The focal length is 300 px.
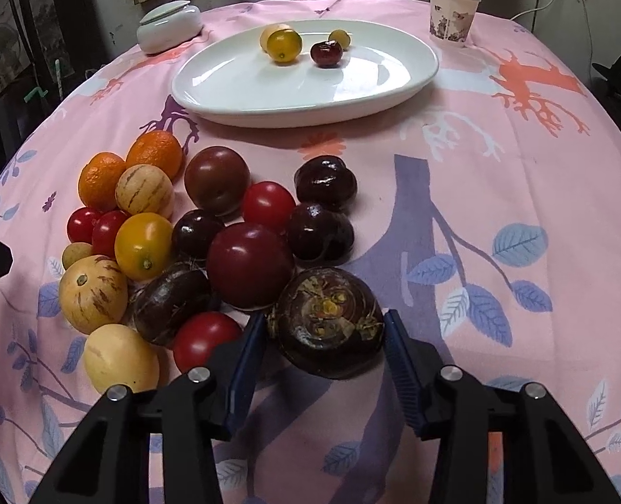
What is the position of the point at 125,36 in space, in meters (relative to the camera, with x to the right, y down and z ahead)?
(-0.998, -1.112, 1.002)

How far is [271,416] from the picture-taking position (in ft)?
0.365

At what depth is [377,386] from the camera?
114 mm

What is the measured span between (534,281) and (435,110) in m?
0.159

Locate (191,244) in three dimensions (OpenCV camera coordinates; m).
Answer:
(-0.059, -0.004, 0.138)

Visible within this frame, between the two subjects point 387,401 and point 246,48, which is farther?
point 246,48

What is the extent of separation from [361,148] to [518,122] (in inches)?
5.90

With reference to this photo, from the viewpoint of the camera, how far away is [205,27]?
1.447 ft

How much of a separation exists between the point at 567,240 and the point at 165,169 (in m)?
0.268

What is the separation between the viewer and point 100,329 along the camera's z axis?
0.105 m

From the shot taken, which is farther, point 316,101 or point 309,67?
point 309,67

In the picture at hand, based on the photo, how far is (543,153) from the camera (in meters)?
0.169

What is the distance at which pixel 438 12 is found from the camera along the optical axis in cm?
26.1

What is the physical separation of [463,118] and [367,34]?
18.1 cm

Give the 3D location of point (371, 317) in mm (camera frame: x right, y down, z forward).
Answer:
(23, 26, 111)

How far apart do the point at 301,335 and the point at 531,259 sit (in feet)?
0.434

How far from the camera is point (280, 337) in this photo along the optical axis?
112mm

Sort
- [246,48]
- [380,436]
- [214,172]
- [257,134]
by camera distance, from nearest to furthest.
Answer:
[380,436] < [214,172] < [257,134] < [246,48]

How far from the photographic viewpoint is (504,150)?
0.578 feet

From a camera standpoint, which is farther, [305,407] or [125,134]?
[125,134]

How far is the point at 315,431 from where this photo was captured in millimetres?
106

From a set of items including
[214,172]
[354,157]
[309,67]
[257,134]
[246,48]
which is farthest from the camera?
[246,48]

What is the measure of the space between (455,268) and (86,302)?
0.621 ft
